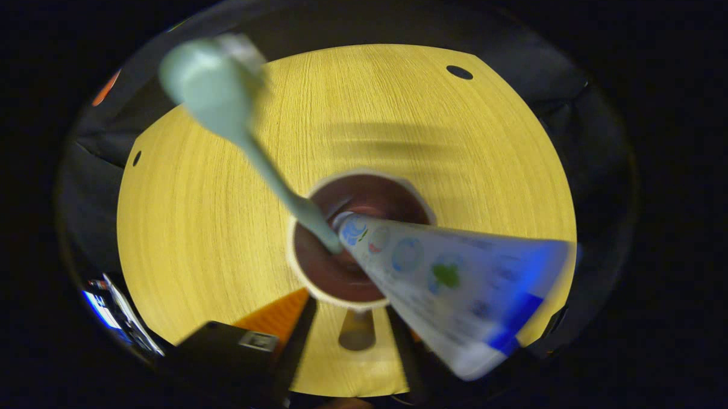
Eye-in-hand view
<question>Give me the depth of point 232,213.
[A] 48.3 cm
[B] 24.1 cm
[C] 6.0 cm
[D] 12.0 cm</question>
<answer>[B] 24.1 cm</answer>
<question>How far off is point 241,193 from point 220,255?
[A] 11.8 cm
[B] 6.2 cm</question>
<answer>[A] 11.8 cm</answer>
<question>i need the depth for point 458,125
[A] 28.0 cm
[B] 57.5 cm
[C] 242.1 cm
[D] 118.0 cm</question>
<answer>[A] 28.0 cm</answer>
